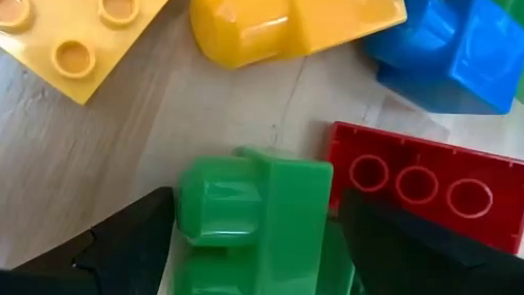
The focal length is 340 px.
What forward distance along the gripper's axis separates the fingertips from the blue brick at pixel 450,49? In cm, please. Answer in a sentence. Along the tool axis, the blue brick at pixel 450,49 sits beyond the tool tip by 1.9 cm.
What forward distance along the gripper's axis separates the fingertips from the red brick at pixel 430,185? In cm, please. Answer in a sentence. Along the tool axis, the red brick at pixel 430,185 sits beyond the tool tip by 0.6 cm.
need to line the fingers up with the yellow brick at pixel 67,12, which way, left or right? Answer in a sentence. In this image, the yellow brick at pixel 67,12 sits on the gripper's left.
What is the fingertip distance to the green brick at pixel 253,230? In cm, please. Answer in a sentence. The distance from the fingertips to the green brick at pixel 253,230 is 1.8 cm.
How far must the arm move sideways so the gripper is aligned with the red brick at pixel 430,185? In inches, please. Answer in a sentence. The lateral offset of the red brick at pixel 430,185 from the gripper fingertips is 2.3 in to the right.
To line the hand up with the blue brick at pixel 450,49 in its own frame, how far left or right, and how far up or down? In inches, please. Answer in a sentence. Aligning the claw with the blue brick at pixel 450,49 in the gripper frame takes 2.5 in to the right and 1.9 in up.
